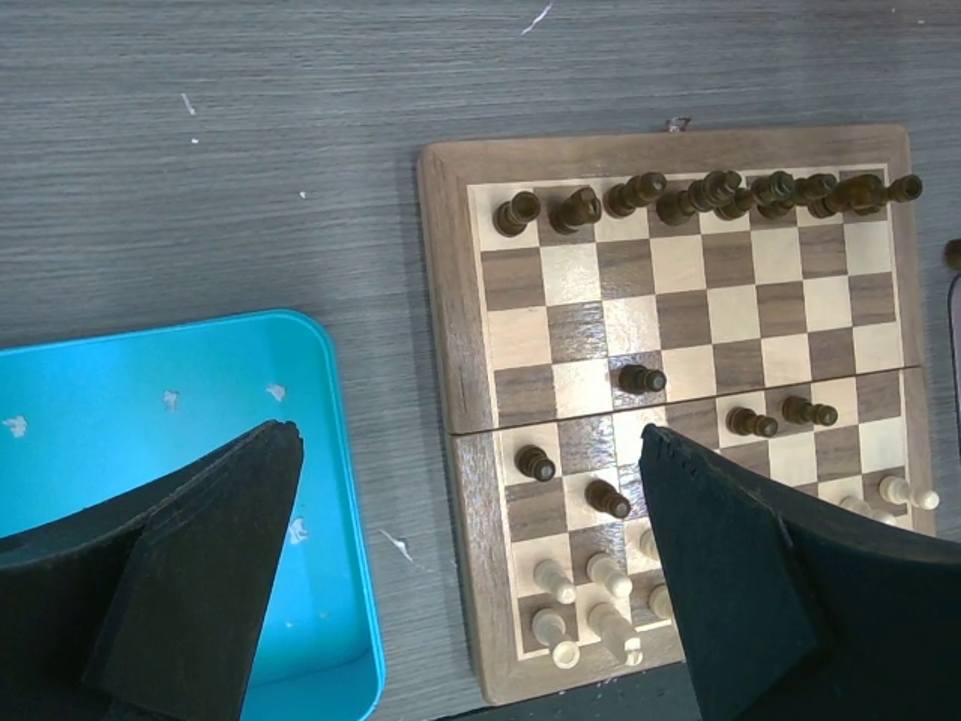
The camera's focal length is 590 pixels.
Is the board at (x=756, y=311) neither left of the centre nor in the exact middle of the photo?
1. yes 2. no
1

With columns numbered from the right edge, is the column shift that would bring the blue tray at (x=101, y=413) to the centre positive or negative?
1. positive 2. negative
2

